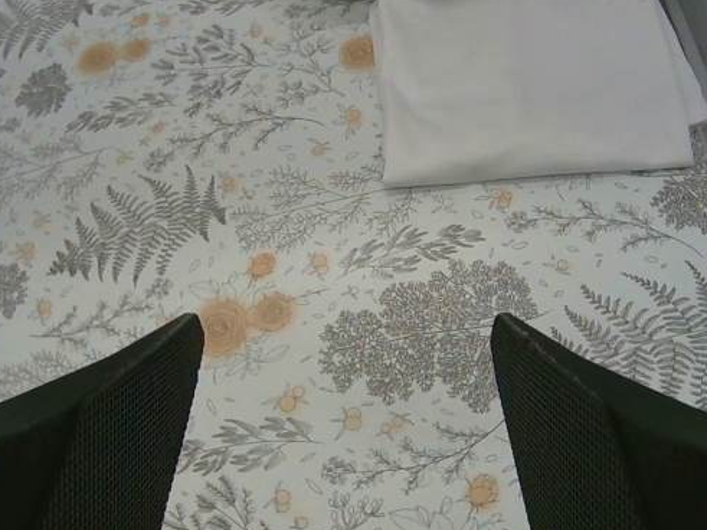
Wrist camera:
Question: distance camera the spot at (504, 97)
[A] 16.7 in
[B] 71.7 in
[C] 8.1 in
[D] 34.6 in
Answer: [A] 16.7 in

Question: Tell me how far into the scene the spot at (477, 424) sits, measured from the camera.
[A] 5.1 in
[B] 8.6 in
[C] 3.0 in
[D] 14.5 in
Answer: [D] 14.5 in

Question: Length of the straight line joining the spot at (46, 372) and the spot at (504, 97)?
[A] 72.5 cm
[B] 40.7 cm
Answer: [B] 40.7 cm

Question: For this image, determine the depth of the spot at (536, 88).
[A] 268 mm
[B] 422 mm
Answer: [B] 422 mm

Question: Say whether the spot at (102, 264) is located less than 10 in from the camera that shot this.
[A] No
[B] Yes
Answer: [A] No

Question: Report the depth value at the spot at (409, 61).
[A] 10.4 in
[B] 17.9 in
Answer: [B] 17.9 in

